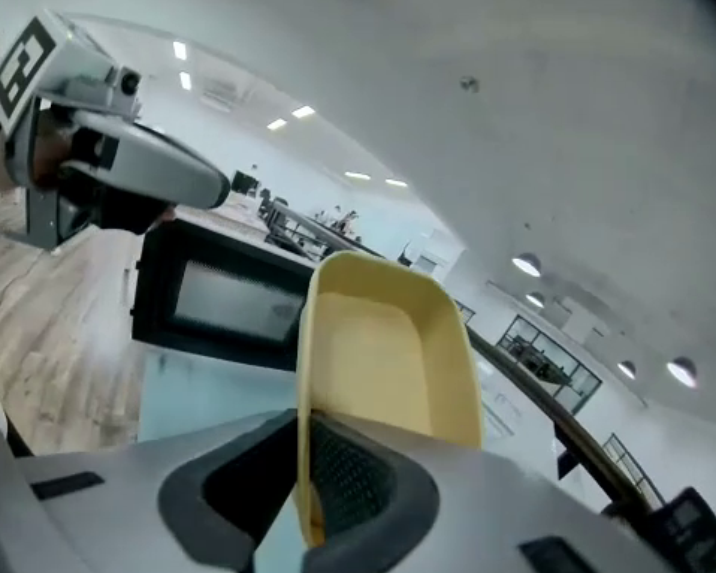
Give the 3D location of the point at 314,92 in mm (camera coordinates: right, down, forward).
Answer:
(-364, -2070, 1966)

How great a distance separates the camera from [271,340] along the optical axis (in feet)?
1.354

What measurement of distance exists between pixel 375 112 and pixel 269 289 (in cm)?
287.8

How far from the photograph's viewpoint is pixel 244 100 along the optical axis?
4390 mm

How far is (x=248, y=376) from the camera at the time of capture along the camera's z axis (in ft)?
1.275

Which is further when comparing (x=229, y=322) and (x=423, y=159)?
(x=423, y=159)

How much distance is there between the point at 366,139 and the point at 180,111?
5.482 metres

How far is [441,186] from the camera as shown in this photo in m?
3.418

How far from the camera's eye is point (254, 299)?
0.354 m

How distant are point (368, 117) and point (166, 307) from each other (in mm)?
2926

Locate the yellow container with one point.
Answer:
(389,349)

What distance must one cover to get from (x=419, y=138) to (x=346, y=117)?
1.036m

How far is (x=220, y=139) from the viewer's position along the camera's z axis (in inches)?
187.43

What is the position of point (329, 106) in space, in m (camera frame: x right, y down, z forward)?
(-0.232, -1.982, 2.134)

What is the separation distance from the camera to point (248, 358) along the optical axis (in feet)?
1.329

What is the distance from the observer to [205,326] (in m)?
0.338

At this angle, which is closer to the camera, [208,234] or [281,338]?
[208,234]
